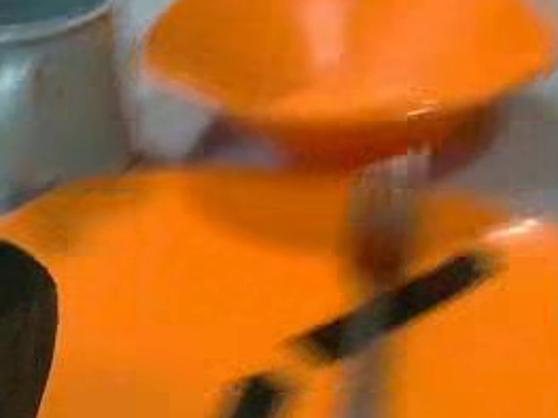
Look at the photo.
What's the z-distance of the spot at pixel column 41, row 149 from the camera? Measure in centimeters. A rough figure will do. 36 centimeters
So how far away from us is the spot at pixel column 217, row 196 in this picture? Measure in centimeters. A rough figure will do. 34 centimeters
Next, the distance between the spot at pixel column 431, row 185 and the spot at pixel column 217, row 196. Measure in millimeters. 88 millimeters
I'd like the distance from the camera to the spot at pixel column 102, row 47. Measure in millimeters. 352 millimeters
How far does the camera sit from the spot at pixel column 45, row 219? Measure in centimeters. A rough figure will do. 33 centimeters
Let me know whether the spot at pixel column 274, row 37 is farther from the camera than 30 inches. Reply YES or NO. NO
